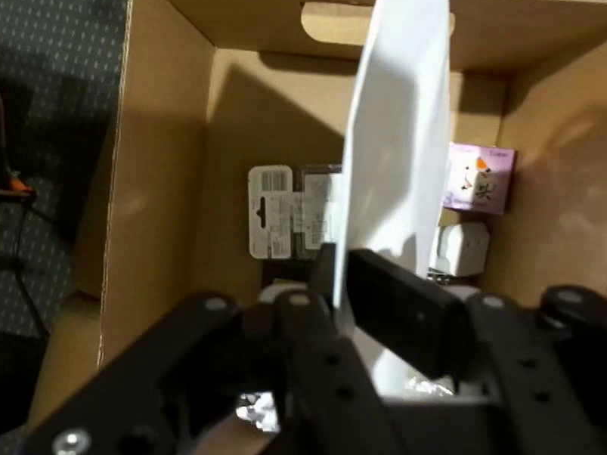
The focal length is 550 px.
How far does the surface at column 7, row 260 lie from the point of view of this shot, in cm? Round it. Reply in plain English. Along the camera's viewing axis, the surface at column 7, row 260 is 119 cm out.
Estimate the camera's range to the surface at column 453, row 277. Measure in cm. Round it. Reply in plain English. The estimated depth of the surface at column 453, row 277 from the camera is 56 cm.
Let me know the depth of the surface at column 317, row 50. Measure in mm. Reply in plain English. The z-distance from the camera to the surface at column 317, row 50 is 565 mm.
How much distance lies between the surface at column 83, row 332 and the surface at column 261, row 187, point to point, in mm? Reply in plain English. Measured in 3D, the distance from the surface at column 83, row 332 to the surface at column 261, row 187 is 294 mm.
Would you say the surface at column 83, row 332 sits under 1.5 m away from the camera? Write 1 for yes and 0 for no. 1
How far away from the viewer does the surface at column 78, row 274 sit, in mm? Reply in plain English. In this image, the depth of the surface at column 78, row 274 is roughly 672 mm.
